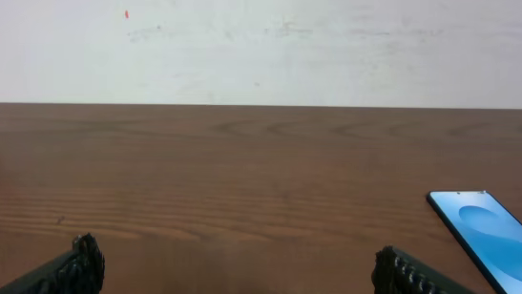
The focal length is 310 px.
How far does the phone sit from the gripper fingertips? 13.3 in
